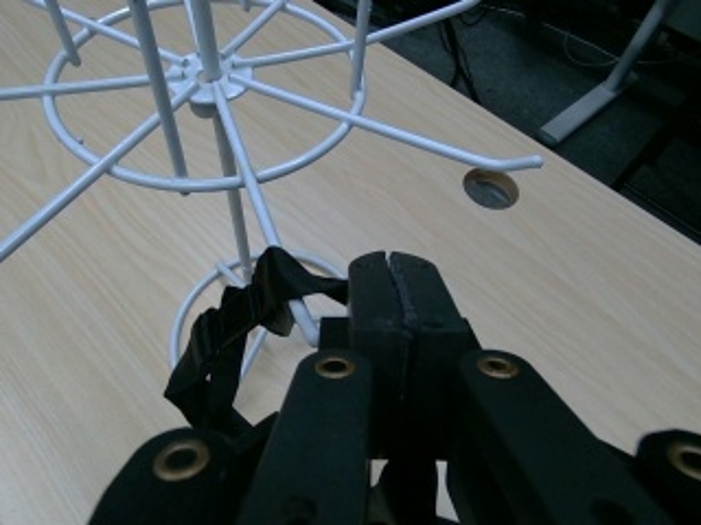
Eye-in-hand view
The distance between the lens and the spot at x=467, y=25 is 66.7 inches.
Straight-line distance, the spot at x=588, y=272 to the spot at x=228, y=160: 12.1 inches.
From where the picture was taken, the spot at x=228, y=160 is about 7.3 inches away.
